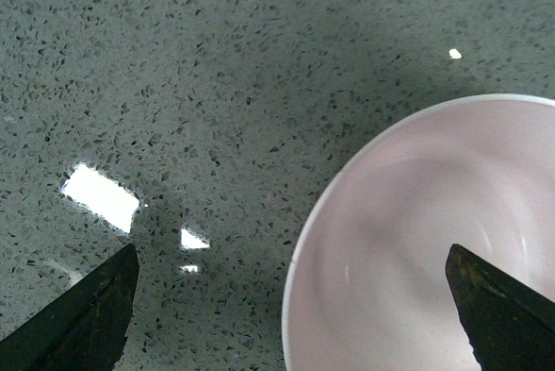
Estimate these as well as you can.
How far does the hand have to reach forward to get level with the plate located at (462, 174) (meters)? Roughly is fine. approx. 0.04m
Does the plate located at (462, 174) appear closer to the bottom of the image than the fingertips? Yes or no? no
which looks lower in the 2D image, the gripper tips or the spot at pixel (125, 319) the spot at pixel (125, 319)
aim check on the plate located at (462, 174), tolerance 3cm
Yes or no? no
